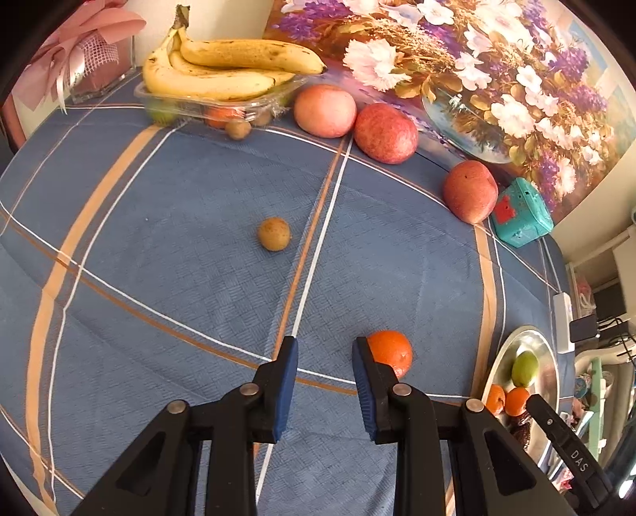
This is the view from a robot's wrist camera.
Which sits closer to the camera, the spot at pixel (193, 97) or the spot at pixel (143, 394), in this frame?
the spot at pixel (143, 394)

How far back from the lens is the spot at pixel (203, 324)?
16 cm

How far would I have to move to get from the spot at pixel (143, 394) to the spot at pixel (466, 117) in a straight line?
45 cm

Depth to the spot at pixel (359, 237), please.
21 cm

